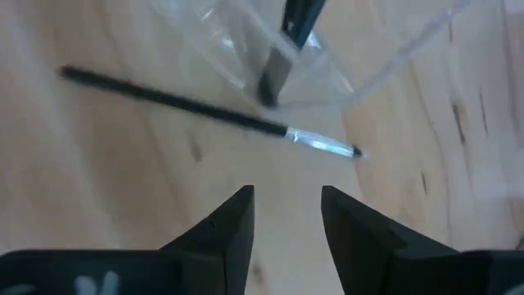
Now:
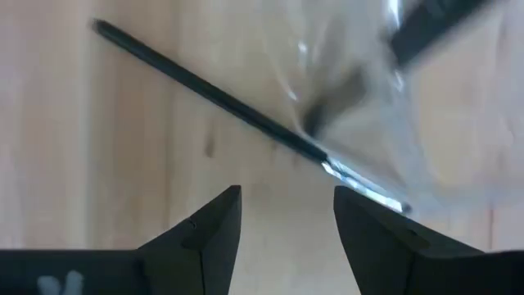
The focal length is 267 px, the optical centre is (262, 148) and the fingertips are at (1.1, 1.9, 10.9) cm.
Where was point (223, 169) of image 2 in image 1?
[216, 168]
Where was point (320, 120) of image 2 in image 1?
[271, 93]
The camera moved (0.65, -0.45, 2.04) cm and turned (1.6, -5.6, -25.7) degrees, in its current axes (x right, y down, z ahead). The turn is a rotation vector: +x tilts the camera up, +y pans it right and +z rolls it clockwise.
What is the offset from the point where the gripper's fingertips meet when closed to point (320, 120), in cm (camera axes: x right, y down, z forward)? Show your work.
In image 1: (271, 93)
Lens distortion: small
With the camera's turn undone = (271, 93) rotated by (-1.6, 5.6, 25.7) degrees = (318, 115)
Shift in y = 115 - 120 = -5 px, too small to triangulate
Depth ~ 11.3 cm
Right of the camera = (x - centre x) * depth / focal length = (320 - 262) * 11.3 / 267 = 2.5 cm
Down from the camera = (y - centre y) * depth / focal length = (120 - 148) * 11.3 / 267 = -1.2 cm
Offset = (right, down, depth) - fingertips = (2.5, -1.2, 11.3) - (1.1, 1.9, 10.9) = (1.4, -3.1, 0.4) cm
Would closing now pinch that exact spot? no
